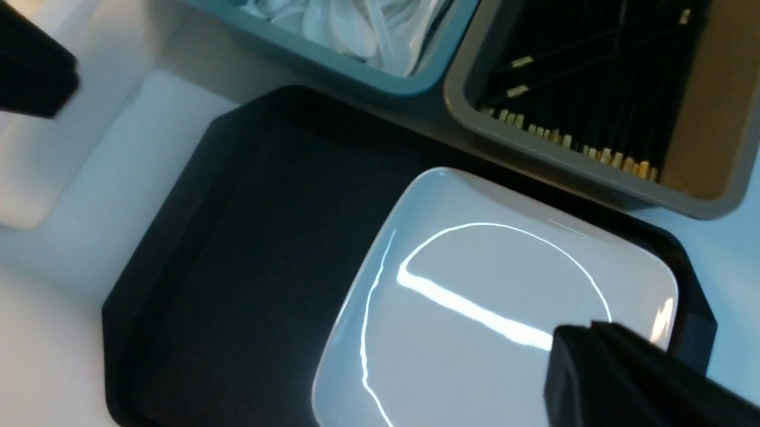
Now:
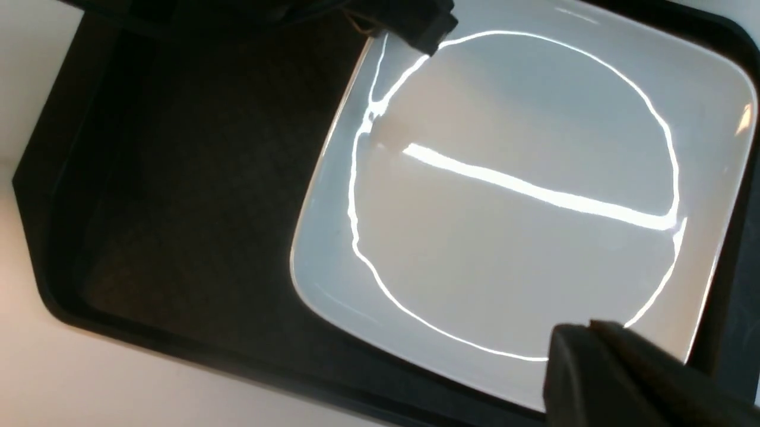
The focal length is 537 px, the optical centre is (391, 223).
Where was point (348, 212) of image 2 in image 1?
[360, 351]
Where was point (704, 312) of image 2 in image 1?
out of view
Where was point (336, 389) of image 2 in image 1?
out of view
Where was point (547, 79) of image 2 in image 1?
[523, 260]
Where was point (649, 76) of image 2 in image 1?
[602, 266]
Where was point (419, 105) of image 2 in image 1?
[422, 271]
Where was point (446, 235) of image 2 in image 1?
[436, 380]
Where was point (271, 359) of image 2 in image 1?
out of view
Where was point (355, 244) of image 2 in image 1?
[364, 379]
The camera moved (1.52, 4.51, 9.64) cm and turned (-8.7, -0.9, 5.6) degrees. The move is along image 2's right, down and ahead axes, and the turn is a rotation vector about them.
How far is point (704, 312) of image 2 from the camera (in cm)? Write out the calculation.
Same point in image 1: out of view, so can't triangulate
Estimated depth ≈ 32.4 cm
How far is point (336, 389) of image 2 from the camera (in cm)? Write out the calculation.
Same point in image 1: out of view, so can't triangulate
Estimated depth ≈ 31.6 cm
